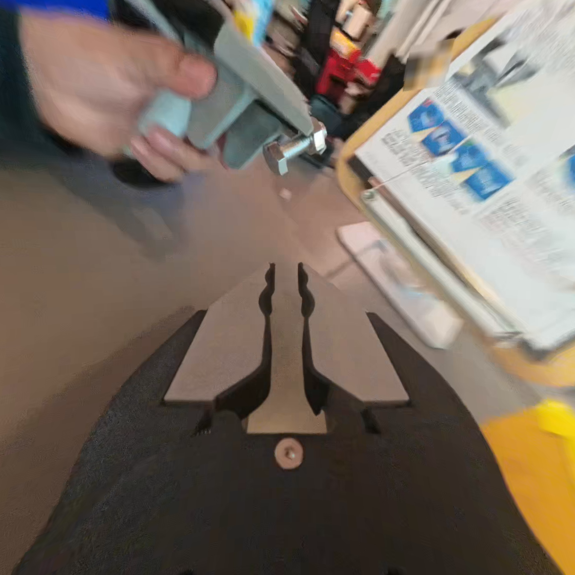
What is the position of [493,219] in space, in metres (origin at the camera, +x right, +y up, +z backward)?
(0.210, 0.069, -0.246)

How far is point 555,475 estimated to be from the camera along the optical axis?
146 millimetres

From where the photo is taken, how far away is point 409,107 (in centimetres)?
26.9

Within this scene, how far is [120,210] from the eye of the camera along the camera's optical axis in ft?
0.69

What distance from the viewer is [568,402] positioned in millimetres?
438

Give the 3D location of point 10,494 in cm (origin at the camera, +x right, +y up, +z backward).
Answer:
(-12.1, -9.1, -10.6)

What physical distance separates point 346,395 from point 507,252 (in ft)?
0.91

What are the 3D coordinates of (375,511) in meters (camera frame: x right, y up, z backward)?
(0.015, -0.039, -0.042)

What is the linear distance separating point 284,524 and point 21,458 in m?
0.15

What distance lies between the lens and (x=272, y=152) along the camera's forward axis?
13.1 cm

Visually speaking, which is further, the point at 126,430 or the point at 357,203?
the point at 357,203

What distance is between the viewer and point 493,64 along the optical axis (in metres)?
0.25

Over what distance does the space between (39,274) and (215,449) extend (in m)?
0.18

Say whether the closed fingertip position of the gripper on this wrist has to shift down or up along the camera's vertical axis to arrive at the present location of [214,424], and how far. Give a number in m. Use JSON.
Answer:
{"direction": "down", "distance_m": 0.047}

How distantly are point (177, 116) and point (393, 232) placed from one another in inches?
8.71

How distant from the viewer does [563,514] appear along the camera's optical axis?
0.13 m

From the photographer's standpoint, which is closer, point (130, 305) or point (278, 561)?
point (278, 561)

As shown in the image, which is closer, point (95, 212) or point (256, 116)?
point (256, 116)

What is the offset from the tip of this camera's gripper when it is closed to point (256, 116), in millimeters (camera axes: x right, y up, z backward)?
(-21, 105, -16)

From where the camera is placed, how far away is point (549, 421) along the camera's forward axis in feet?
0.60

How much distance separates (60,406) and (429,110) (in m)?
0.40

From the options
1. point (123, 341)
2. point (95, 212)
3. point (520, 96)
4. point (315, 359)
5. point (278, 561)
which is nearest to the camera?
point (278, 561)

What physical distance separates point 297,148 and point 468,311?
0.732 feet

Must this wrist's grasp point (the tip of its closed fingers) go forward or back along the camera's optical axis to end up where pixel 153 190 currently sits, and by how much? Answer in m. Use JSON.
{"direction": "forward", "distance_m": 0.088}

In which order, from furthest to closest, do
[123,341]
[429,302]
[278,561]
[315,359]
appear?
[429,302] → [123,341] → [315,359] → [278,561]

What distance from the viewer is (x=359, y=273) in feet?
1.13

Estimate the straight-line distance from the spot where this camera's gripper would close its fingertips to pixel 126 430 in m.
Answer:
0.11
